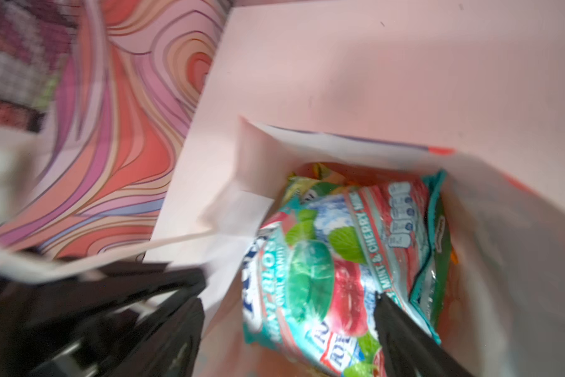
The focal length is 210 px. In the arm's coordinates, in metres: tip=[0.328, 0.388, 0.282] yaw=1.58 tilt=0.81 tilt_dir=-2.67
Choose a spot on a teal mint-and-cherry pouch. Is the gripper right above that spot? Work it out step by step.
Teal mint-and-cherry pouch: pixel (338, 261)
Where the gripper would land: (313, 288)
Offset right in the image ≈ 0.018 m
Offset up in the image ≈ 0.016 m
Image right, in the arm's axes = (cos(yaw), sin(yaw)) = (cos(1.58), sin(1.58)) = (-0.009, 1.000)
Image up, in the arm's axes = (-sin(yaw), cos(yaw)) = (-1.000, -0.009)
Move = offset right · image right + offset up · image up = 0.018 · (-0.009, 1.000) + 0.016 · (-1.000, -0.009) = (-0.016, 0.018) m
Goal = tip + move = (0.328, 0.388) + (-0.016, 0.018) = (0.312, 0.406) m
Distance to move = √((-0.016)² + 0.018²) = 0.024 m
Lined up (within 0.02 m)? 0.024 ≥ 0.02, so no
